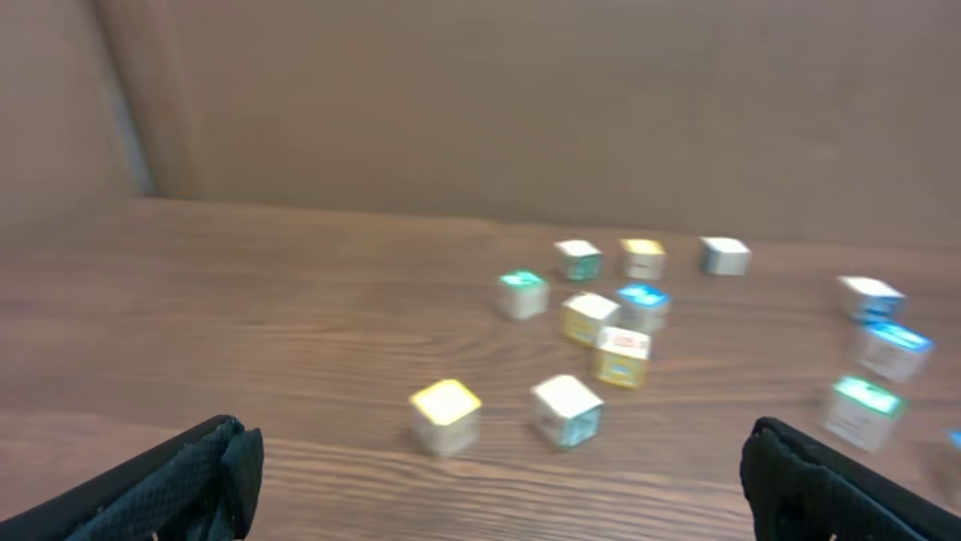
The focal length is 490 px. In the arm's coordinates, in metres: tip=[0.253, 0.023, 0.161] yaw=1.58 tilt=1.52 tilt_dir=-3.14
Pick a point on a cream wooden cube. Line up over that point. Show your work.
Cream wooden cube: pixel (592, 310)
Spot straight below the gripper: below the image
Offset right in the image ≈ 0.094 m
Offset up in the image ≈ 0.261 m
Image right, in the arm's axes = (cos(yaw), sin(yaw)) = (cos(1.58), sin(1.58)) = (-0.009, 1.000)
Image up, in the arm's axes = (-sin(yaw), cos(yaw)) = (-1.000, -0.009)
Move = offset right · image right + offset up · image up = 0.094 · (-0.009, 1.000) + 0.261 · (-1.000, -0.009) = (-0.262, 0.092) m
Goal = tip + move = (0.253, 0.023) + (-0.262, 0.092) = (-0.009, 0.115) m
Distance to move = √((-0.262)² + 0.092²) = 0.278 m
Lined up before moving (within 0.02 m)? 0.278 ≥ 0.02, so no
